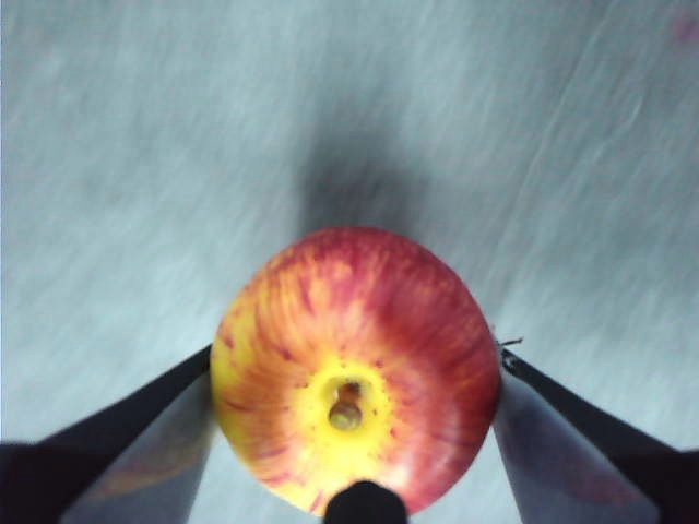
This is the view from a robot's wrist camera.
Teleop here, how wide is the apple so I can set the jaws (inches)? Reply in plain English.

Somewhere near 2.4 inches.

